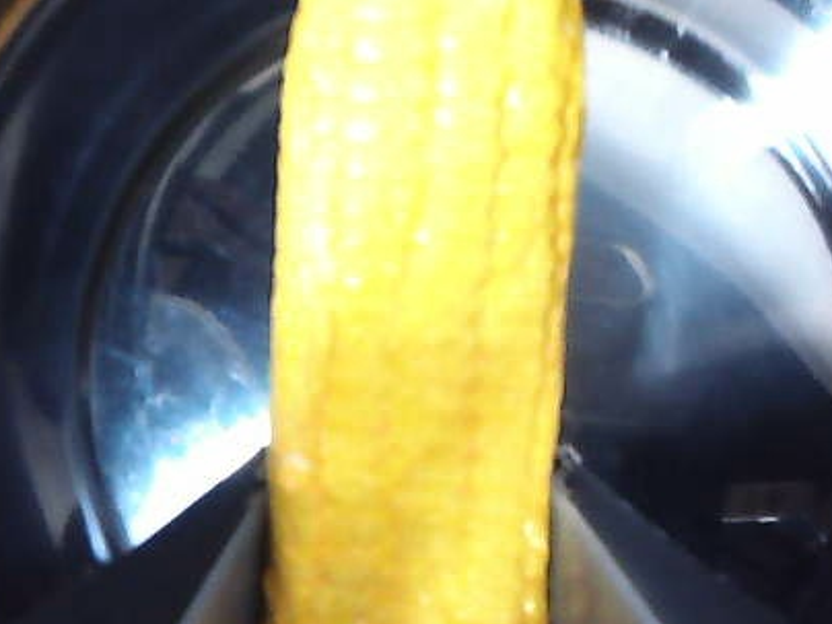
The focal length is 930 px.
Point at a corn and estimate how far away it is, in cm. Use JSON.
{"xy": [431, 93], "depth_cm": 10.4}
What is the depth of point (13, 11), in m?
0.138
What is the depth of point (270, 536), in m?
0.110
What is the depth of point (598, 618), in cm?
10.3
